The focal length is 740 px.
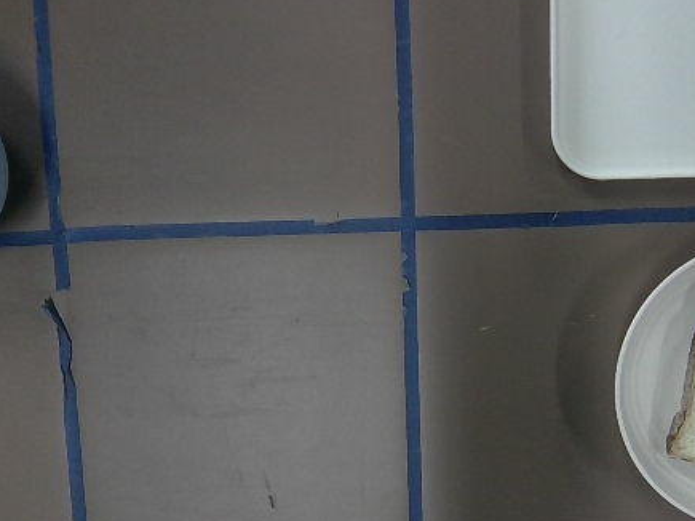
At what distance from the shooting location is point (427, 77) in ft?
1.66

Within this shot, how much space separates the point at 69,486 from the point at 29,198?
20.7 cm

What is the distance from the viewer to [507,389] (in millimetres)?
512

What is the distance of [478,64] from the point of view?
0.50 metres

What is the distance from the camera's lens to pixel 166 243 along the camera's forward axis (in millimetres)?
530

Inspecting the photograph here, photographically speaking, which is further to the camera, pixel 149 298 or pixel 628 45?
pixel 149 298

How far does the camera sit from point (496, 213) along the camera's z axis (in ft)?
1.66

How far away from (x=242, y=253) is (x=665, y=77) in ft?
1.03

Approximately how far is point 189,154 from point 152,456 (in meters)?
0.22

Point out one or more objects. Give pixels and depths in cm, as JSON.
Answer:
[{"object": "plate", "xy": [652, 381], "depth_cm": 49.8}]

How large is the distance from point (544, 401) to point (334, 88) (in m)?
0.26

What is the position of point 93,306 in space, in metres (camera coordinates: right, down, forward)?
(-0.178, 0.033, 0.538)

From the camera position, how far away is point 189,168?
1.725 feet

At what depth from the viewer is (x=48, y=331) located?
0.54 meters

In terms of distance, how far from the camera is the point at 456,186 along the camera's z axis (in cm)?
50.8

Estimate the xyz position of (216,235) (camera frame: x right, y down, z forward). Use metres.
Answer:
(-0.091, -0.017, 0.526)

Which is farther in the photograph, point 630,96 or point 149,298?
point 149,298
